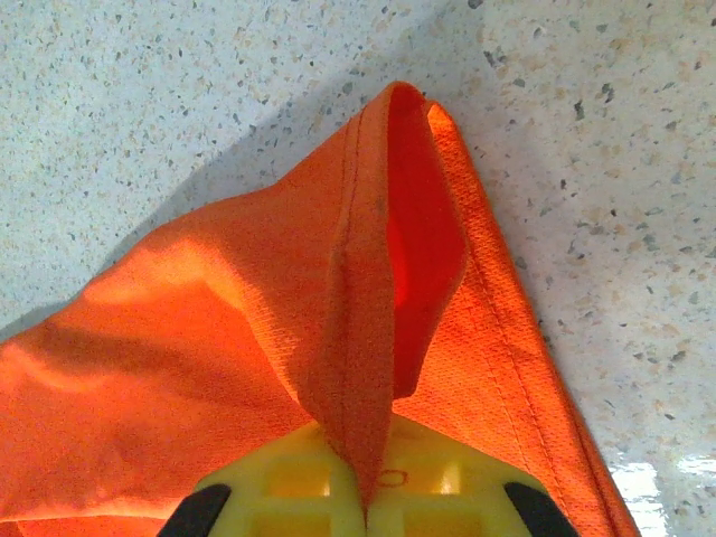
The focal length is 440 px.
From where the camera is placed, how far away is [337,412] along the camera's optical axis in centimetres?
8.2

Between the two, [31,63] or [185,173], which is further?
[31,63]

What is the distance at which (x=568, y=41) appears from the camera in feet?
0.342

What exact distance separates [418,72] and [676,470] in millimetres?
125

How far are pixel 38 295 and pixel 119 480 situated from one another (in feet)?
0.403

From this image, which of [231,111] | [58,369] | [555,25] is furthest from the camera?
[58,369]

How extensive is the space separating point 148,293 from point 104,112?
86 millimetres

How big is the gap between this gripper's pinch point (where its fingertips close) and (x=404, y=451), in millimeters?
22

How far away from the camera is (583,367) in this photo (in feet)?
0.381

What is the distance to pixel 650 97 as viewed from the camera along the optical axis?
0.098m

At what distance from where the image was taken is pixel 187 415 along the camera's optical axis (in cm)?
19.1

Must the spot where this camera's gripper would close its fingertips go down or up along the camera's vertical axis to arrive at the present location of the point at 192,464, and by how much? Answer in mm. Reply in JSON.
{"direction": "down", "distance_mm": 49}

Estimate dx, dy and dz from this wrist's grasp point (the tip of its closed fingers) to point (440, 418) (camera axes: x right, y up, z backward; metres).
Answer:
(0.023, -0.010, -0.041)

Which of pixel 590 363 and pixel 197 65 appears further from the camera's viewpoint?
pixel 197 65

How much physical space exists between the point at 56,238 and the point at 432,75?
0.222 metres

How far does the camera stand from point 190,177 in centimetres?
17.6

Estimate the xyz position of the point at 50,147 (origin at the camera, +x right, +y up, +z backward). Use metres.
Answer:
(-0.159, 0.065, -0.223)

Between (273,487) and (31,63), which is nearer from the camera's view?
(273,487)

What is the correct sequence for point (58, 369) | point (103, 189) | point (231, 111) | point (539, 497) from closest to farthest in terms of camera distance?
point (539, 497) < point (231, 111) < point (103, 189) < point (58, 369)

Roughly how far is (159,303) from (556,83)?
166 millimetres

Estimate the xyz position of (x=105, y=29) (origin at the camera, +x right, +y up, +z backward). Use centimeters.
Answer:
(-10.9, 10.4, -18.6)

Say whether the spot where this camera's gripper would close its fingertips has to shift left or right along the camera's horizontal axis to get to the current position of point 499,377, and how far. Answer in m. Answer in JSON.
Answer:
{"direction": "right", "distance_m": 0.038}

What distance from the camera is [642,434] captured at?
112 millimetres

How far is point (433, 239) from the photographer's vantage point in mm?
119

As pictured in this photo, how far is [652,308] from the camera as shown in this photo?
10.6 cm

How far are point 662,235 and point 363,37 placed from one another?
97mm

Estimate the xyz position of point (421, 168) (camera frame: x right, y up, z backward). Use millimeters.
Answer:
(16, 28, -116)
